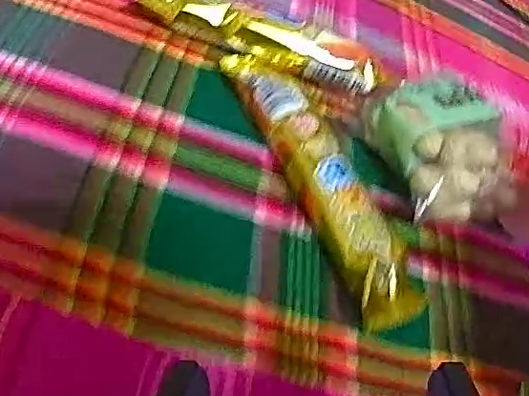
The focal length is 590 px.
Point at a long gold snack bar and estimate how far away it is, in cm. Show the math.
Position in the image: (362, 244)
Edge pixels: (298, 198), (353, 169)
Size in pixels = √((353 - 298)² + (198 - 169)²) = 62 px
Physical size ≈ 2.3 cm
Distance from the camera = focal length · physical size / size in pixels = 590 · 2.3 / 62 = 21.9 cm
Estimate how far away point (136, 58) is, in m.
0.242
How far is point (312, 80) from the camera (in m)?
0.264
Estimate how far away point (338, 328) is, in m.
0.205
